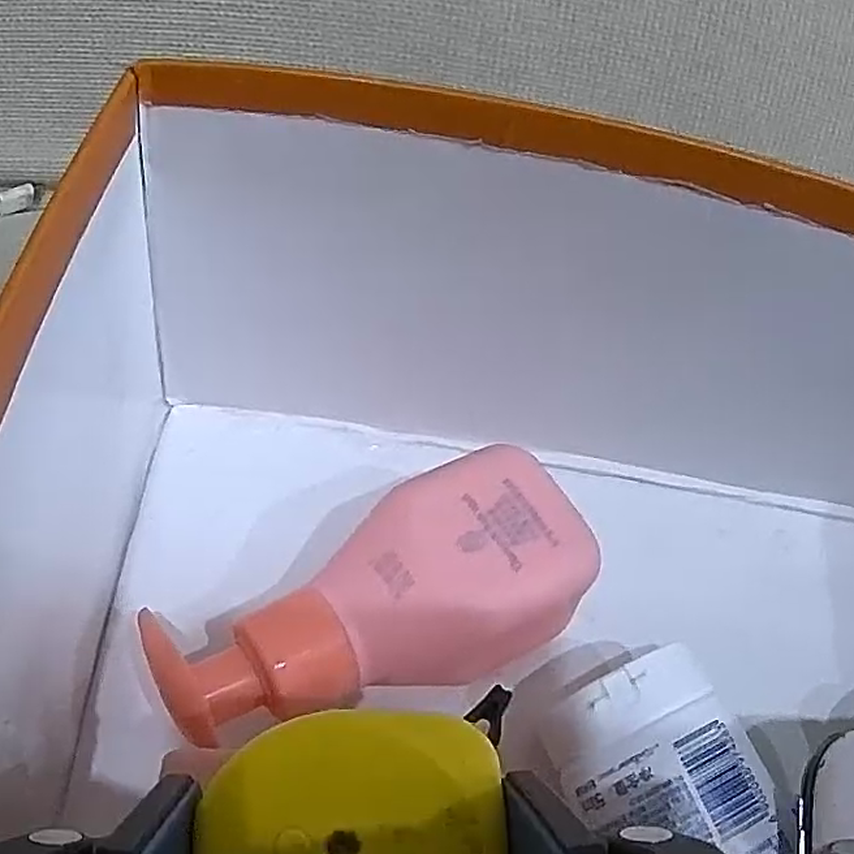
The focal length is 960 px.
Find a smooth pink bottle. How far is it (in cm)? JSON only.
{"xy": [475, 561], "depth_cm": 20.8}
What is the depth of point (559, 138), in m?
0.18
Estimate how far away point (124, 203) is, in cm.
19.3
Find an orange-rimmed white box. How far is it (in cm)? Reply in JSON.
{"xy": [852, 439], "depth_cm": 24.5}
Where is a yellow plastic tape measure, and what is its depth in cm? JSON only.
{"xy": [352, 837], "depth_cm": 12.5}
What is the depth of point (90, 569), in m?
0.22
